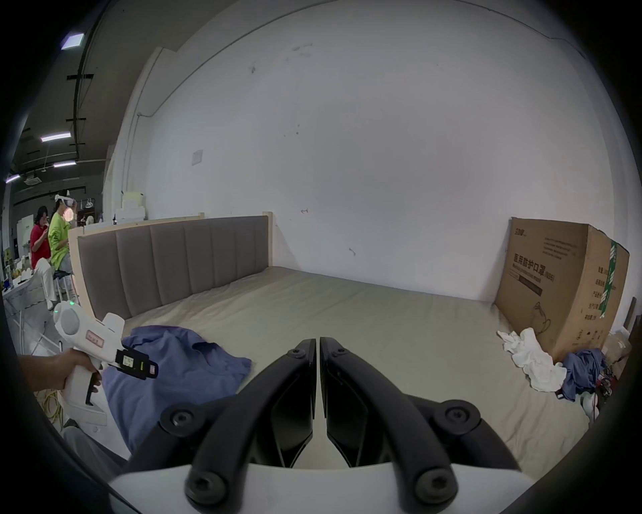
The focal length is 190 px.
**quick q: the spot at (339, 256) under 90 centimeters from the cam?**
No

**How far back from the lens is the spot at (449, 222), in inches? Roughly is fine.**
Approx. 34 inches

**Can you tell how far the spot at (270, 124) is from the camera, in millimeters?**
Approx. 1189 millimeters

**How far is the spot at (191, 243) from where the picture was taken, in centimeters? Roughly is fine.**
Approx. 76 centimeters

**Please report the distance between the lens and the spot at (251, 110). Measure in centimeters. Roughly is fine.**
Approx. 123 centimeters

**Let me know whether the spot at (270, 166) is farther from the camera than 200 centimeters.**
No

